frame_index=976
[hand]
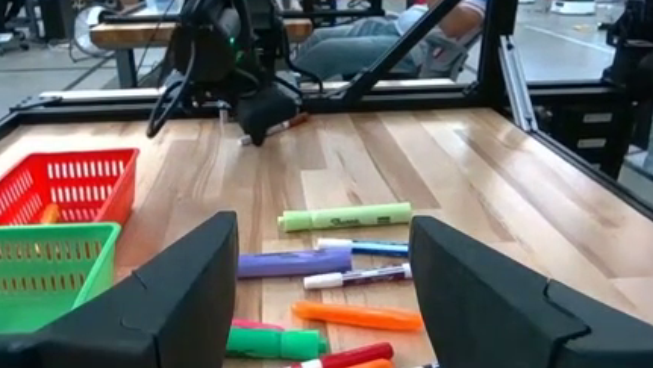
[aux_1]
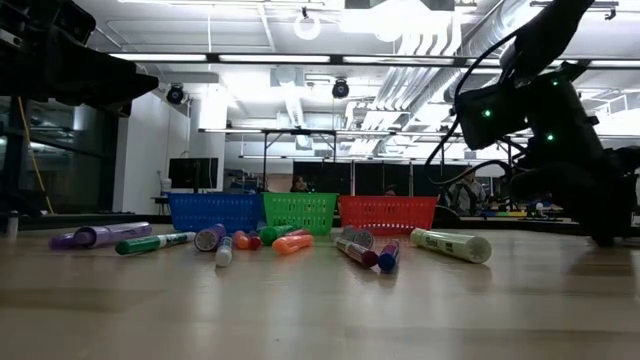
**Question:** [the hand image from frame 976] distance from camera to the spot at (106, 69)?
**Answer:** 3898 millimeters

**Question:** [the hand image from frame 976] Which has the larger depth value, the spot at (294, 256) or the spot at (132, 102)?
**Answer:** the spot at (132, 102)

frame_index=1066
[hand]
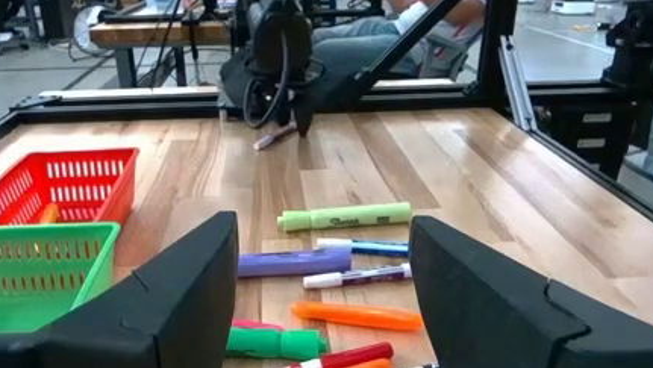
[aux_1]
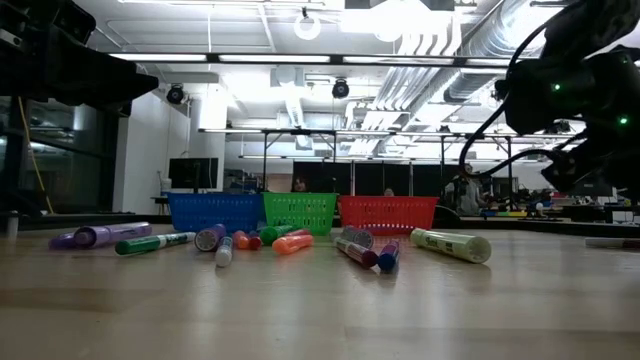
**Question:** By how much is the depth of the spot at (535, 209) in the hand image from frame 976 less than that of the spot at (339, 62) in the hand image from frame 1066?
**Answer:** 1334 millimeters

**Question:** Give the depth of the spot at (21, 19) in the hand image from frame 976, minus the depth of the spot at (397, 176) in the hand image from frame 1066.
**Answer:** 3893 millimeters

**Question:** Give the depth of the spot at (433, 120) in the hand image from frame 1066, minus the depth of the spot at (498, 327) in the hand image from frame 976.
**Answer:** 662 millimeters

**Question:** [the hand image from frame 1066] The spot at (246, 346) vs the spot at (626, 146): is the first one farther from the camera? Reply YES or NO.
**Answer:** NO

